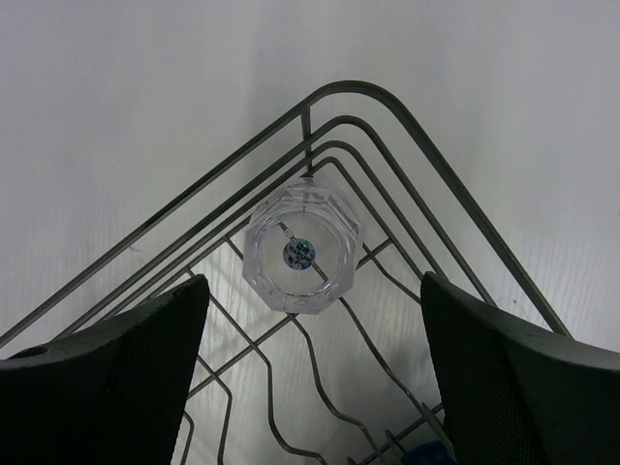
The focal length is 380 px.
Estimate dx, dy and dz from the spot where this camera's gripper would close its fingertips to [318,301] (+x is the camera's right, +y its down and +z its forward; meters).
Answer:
(0.003, 0.009, 0.006)

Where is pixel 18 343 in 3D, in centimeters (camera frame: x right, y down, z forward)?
(-19.3, 7.1, 24.4)

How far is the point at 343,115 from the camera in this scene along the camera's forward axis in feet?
0.766

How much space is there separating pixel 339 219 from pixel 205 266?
0.115m

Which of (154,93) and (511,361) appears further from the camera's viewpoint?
(154,93)

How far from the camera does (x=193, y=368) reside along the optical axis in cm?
13.1

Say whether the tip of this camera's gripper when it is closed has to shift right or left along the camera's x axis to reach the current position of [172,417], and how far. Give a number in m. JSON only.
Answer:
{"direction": "left", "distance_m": 0.041}

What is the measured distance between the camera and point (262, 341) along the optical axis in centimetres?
23.9

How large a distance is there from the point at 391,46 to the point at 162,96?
0.143 m

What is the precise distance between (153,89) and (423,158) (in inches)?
6.76

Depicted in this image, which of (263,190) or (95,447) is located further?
(263,190)

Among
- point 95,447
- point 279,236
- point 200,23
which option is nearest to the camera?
point 95,447

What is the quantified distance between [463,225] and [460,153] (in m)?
0.046

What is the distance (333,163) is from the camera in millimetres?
237

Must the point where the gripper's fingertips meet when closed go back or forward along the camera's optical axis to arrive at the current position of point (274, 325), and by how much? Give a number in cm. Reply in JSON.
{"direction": "forward", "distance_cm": 8.9}

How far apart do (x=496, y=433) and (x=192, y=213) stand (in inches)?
7.93

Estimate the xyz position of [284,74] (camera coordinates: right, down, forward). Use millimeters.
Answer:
(-19, -97, 230)

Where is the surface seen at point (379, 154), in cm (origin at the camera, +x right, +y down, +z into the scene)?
(4.0, -5.0, 23.9)

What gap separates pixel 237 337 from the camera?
238 mm

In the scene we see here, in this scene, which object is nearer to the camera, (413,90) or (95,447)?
(95,447)

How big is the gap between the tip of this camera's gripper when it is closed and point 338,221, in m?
0.026

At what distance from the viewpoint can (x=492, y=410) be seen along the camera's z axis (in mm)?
87

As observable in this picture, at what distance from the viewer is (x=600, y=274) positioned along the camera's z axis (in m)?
0.258

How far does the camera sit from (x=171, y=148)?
0.233 meters

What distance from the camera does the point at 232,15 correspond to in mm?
224

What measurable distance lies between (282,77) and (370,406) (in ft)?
0.719

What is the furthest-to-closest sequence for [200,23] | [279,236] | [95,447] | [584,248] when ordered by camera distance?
[584,248]
[200,23]
[279,236]
[95,447]
